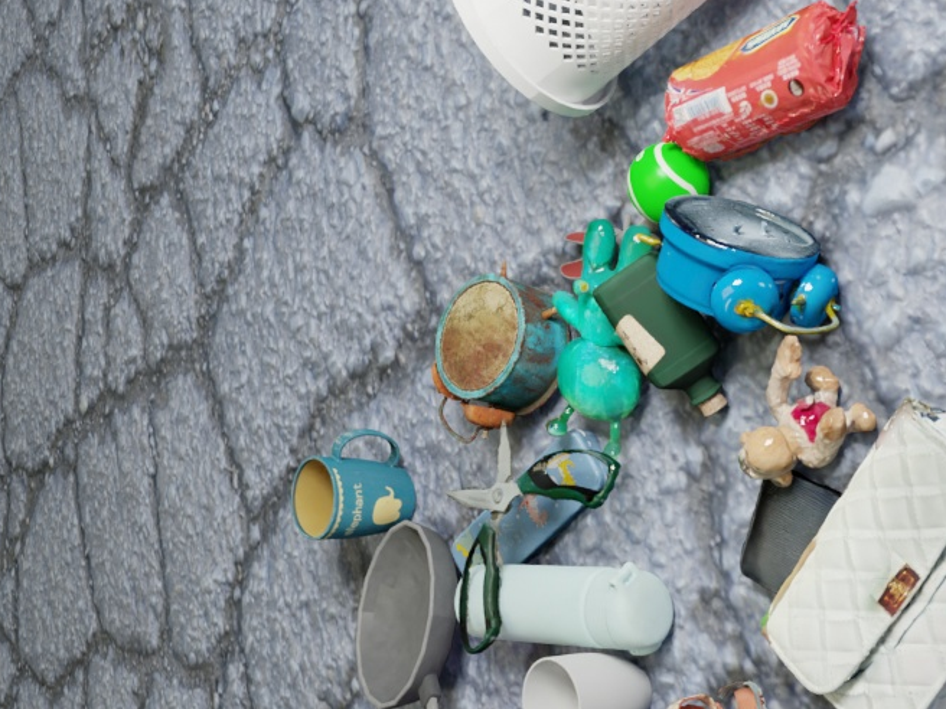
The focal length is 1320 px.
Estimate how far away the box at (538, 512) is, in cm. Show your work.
Opposite edges: (595, 435), (459, 571)
Actual size across the view ≈ 17.2 cm
Size in the image = sqrt((595 - 459)^2 + (571 - 435)^2) = 192 px
Distance = focal length * actual size / size in the image = 1320 * 17.2 / 192 = 118.2 cm
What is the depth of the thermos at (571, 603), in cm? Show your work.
Opposite edges: (468, 608), (673, 608)
Actual size across the view ≈ 17.1 cm
Size in the image = 673 - 468 = 205 px
Distance = focal length * actual size / size in the image = 1320 * 17.1 / 205 = 110.1 cm
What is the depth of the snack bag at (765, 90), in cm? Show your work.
Opposite edges: (662, 136), (864, 39)
Actual size across the view ≈ 16.5 cm
Size in the image = sqrt((864 - 662)^2 + (136 - 39)^2) = 224 px
Distance = focal length * actual size / size in the image = 1320 * 16.5 / 224 = 97.2 cm
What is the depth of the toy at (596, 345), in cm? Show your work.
Opposite edges: (611, 223), (605, 453)
Actual size across the view ≈ 19.0 cm
Size in the image = sqrt((611 - 605)^2 + (453 - 223)^2) = 230 px
Distance = focal length * actual size / size in the image = 1320 * 19.0 / 230 = 109.0 cm
